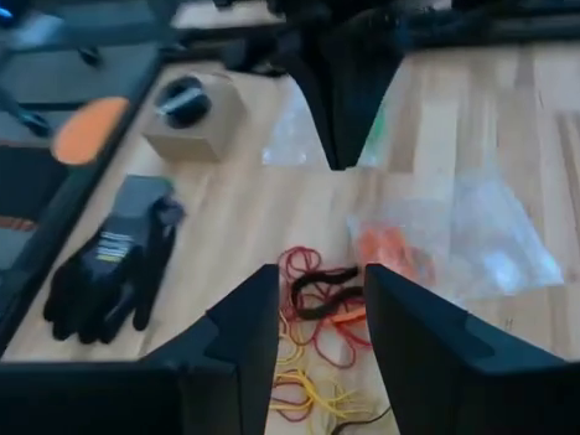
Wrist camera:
If this photo were rotated 90 degrees clockwise, would the black glove end up nearer the bottom or top?
=> Top.
Suppose a robot drags the black glove a little to the left. Relative to the image, is that toward the centre or away from the centre?
=> Away from the centre.
